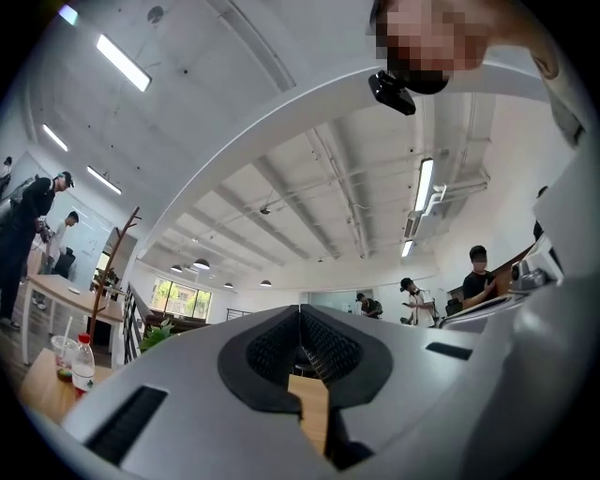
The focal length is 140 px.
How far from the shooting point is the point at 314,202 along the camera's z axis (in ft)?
11.543

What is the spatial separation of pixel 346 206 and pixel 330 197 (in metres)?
0.460

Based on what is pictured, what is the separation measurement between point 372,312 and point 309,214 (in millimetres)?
3202

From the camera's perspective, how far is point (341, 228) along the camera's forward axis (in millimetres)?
4466

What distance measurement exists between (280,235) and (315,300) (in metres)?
3.505

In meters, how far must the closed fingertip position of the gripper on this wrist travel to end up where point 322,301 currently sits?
6.756

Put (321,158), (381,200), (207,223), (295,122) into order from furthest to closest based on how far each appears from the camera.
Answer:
1. (207,223)
2. (381,200)
3. (321,158)
4. (295,122)

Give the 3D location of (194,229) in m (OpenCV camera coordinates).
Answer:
(-4.037, -0.346, 4.704)

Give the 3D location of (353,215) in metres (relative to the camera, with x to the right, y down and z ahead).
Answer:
(1.346, -0.580, 3.407)

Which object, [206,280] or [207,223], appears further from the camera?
[206,280]

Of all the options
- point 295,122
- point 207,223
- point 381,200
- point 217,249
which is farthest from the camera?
point 217,249

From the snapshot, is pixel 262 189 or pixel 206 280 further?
pixel 206 280

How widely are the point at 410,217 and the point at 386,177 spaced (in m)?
0.988

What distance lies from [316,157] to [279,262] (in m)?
5.843

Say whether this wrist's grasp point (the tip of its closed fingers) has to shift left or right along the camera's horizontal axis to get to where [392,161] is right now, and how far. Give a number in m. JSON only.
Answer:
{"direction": "right", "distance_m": 1.635}

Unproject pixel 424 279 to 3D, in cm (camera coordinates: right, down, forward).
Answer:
(469.9, 158.0, 426.3)

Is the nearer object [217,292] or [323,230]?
[323,230]

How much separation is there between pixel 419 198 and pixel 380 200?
99.4cm

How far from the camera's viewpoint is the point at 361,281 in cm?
550.5

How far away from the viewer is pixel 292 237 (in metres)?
5.419

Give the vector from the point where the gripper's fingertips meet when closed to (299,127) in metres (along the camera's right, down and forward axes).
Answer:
(-0.012, -0.763, 0.668)

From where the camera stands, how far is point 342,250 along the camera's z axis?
5927mm

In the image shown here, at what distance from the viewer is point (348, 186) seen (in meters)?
2.635

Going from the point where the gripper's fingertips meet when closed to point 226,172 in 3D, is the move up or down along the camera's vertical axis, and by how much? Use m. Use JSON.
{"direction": "up", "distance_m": 0.628}

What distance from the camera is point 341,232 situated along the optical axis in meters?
4.650

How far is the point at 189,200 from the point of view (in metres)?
1.385

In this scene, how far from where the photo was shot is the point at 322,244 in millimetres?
5053
